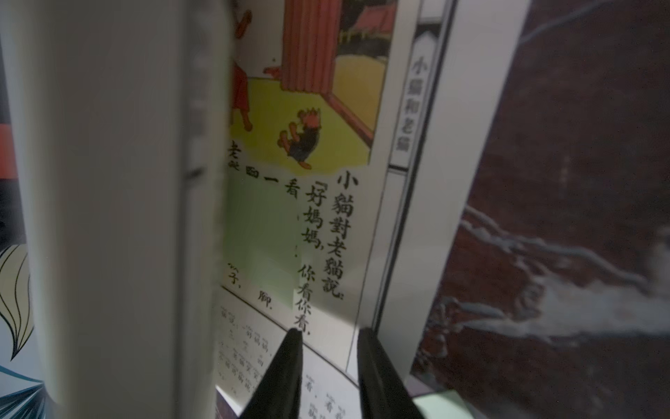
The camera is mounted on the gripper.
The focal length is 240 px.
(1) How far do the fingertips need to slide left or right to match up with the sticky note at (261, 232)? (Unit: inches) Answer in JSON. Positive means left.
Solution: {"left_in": 1.3}
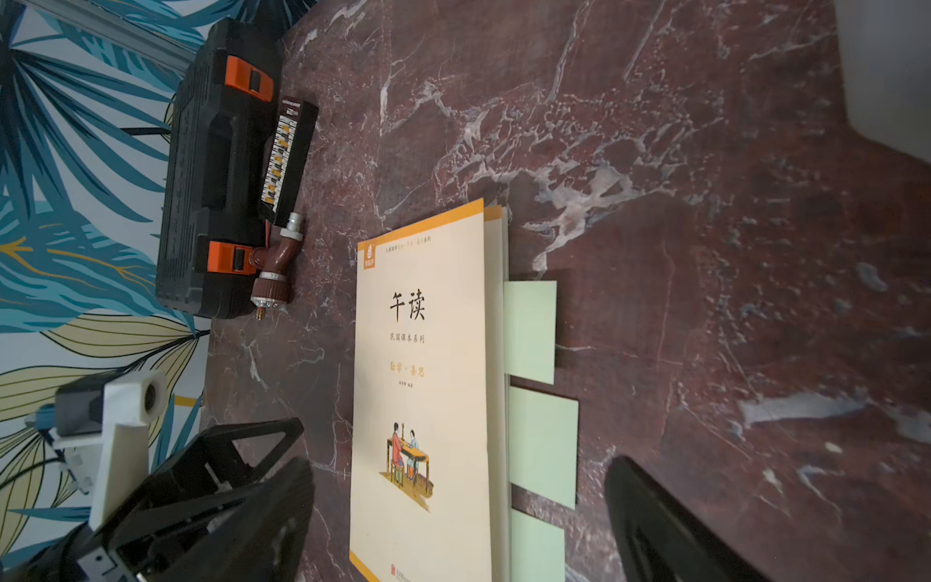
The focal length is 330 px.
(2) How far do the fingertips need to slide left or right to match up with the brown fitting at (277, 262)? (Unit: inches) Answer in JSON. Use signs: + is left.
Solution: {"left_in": 8.4}
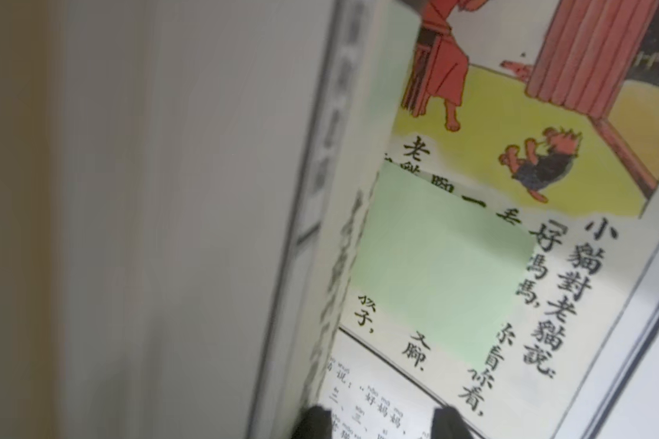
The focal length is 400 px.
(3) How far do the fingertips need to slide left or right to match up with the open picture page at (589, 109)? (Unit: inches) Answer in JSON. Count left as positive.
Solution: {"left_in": -2.4}
